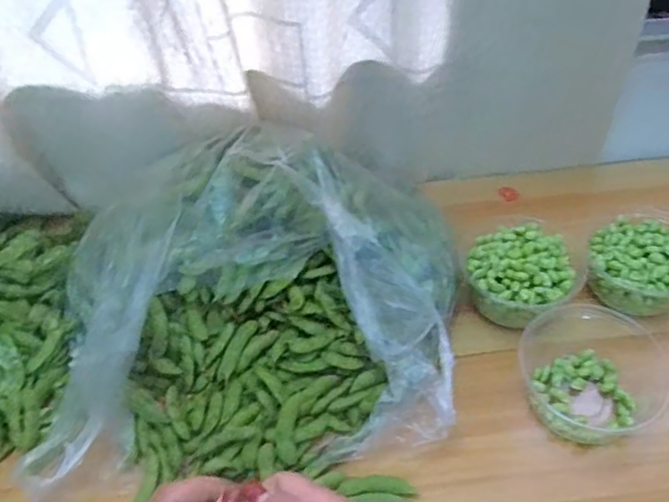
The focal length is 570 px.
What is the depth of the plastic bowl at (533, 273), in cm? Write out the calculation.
Opposite edges: (465, 272), (586, 272)
Actual span ≈ 11.3 cm
Apparent span = 586 - 465 = 121 px
Depth = focal length × actual span / apparent span = 570 × 11.3 / 121 = 53.2 cm
